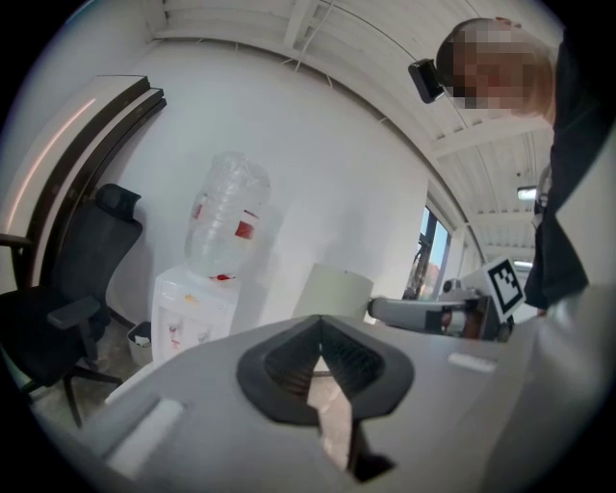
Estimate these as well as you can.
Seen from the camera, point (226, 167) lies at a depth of 428 mm.
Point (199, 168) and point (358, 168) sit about 1149 mm from each other.
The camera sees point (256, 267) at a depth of 850 mm.
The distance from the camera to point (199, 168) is 697 mm.
